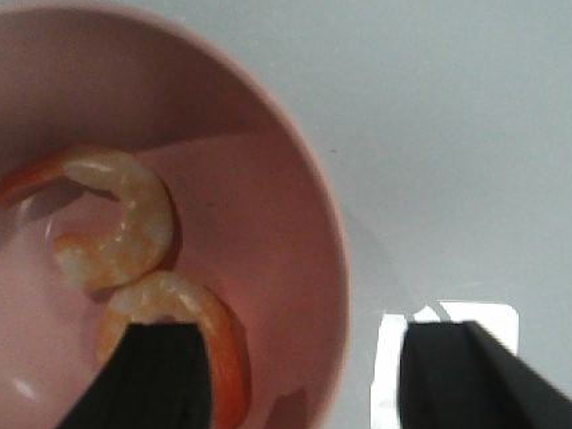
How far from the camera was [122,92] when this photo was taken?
0.594 feet

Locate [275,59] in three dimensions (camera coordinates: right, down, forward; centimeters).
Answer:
(-0.3, -5.0, 20.8)

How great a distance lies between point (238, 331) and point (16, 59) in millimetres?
96

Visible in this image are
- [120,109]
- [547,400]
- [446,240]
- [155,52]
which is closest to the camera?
[547,400]

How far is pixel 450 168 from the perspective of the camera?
0.208m

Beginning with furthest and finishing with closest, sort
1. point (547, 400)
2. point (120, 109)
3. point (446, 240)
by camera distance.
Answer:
point (446, 240) → point (120, 109) → point (547, 400)

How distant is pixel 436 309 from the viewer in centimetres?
21.2

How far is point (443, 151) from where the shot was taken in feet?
0.682

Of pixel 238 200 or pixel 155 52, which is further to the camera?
pixel 238 200

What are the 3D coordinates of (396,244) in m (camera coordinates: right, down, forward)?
(0.036, 0.010, 0.211)

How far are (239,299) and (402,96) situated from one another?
81mm

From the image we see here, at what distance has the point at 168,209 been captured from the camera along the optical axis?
20.2 cm

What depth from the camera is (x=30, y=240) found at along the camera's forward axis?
206 mm

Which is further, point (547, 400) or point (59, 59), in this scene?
point (59, 59)

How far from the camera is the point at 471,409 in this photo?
94 millimetres

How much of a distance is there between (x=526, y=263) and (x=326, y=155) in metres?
0.072

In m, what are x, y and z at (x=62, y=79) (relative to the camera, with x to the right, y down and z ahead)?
(-0.060, -0.036, 0.176)

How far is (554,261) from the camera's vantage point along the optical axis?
20.9cm

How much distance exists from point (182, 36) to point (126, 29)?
0.049 ft

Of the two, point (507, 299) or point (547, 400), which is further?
point (507, 299)

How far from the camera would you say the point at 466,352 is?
10.7 centimetres

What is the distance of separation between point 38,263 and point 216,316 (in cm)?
6.0

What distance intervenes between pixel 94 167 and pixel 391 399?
0.392 ft
